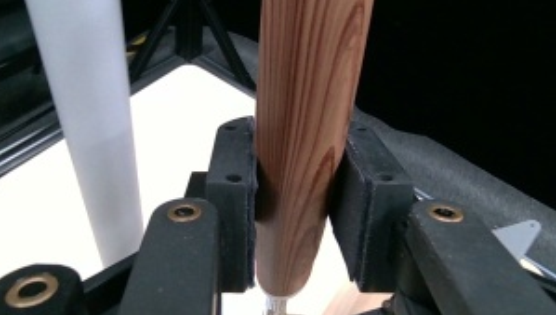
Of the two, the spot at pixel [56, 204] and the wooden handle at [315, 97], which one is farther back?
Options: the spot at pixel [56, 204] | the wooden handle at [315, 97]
the spot at pixel [56, 204]
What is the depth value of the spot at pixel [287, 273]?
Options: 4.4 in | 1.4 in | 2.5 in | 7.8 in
4.4 in
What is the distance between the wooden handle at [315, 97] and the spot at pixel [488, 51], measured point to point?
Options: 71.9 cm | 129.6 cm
129.6 cm
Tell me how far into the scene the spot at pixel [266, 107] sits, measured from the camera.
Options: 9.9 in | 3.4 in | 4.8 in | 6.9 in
3.4 in
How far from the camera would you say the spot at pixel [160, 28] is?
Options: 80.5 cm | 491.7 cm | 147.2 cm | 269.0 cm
147.2 cm
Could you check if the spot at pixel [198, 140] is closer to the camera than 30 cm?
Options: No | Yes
No
